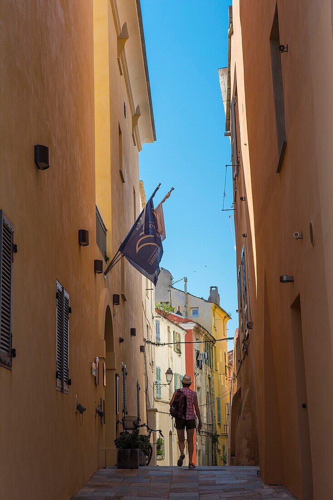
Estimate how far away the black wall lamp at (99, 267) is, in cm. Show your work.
Opposite edges: (98, 259), (98, 274)
Actual span ≈ 26.4 cm
Apparent span = 274 - 259 = 15 px
Focal length ≈ 670 px
Depth = focal length × actual span / apparent span = 670 × 26.4 / 15 = 1179.2 cm
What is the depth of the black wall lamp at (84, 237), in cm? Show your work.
Opposite edges: (83, 229), (83, 246)
Actual span ≈ 25.5 cm
Apparent span = 246 - 229 = 17 px
Depth = focal length × actual span / apparent span = 670 × 25.5 / 17 = 1005.0 cm
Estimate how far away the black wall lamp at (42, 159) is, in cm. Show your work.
Opposite edges: (41, 144), (41, 170)
Actual span ≈ 24.5 cm
Apparent span = 170 - 144 = 26 px
Depth = focal length × actual span / apparent span = 670 × 24.5 / 26 = 631.3 cm
